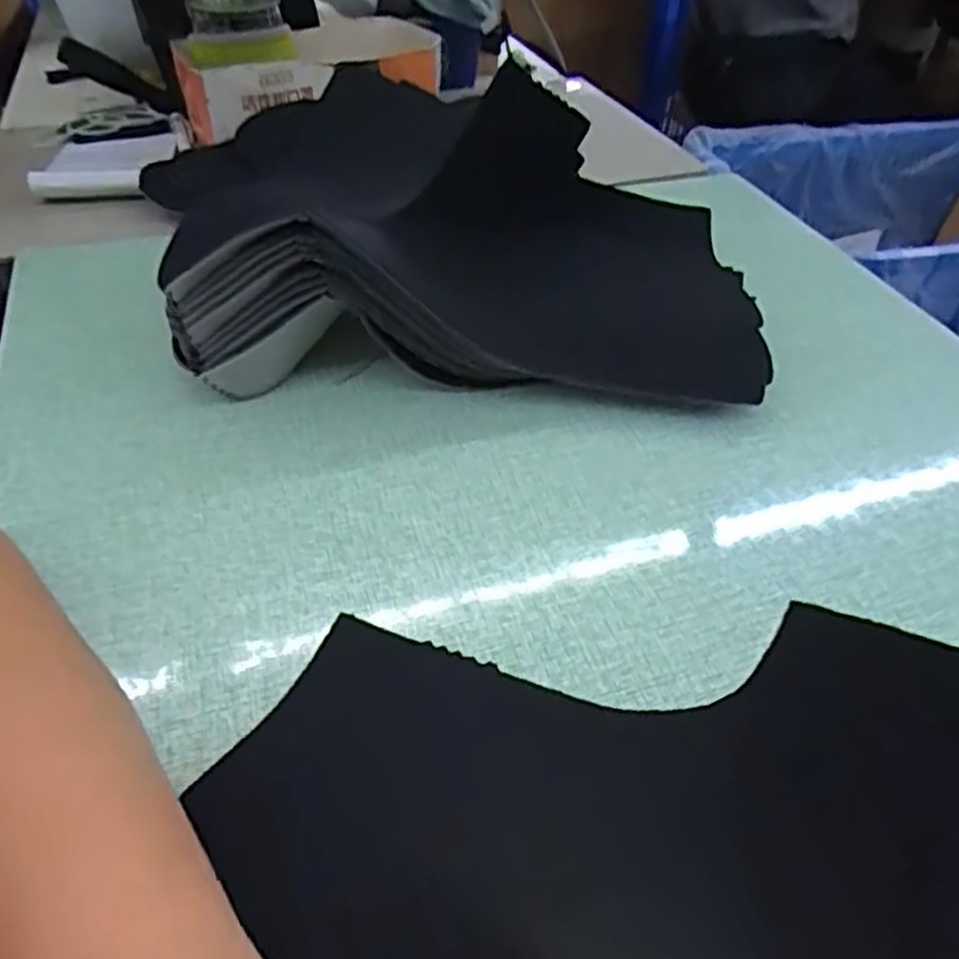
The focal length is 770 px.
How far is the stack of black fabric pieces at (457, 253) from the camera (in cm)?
40.1
